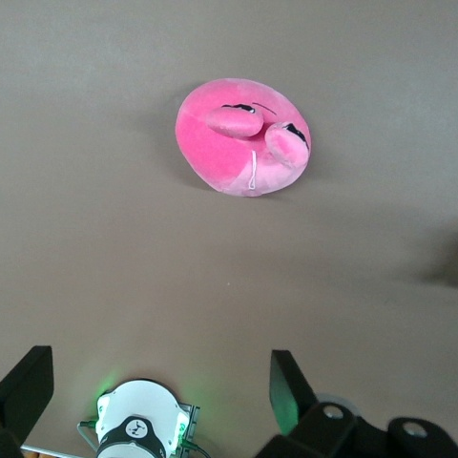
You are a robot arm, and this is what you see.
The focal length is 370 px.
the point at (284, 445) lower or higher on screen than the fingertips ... lower
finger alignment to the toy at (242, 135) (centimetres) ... right by 7.3, up by 14.7
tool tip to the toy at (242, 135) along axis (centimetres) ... 25.4
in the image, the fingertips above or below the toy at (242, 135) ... below
